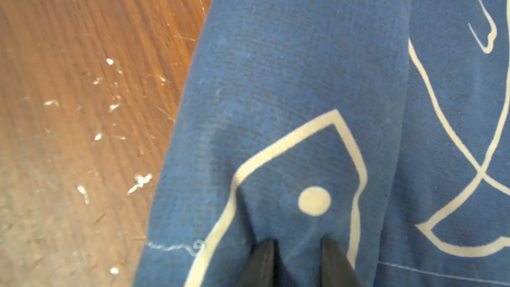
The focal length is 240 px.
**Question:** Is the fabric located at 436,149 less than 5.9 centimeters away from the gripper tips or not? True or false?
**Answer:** false

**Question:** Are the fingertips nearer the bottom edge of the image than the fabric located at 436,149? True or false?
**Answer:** true

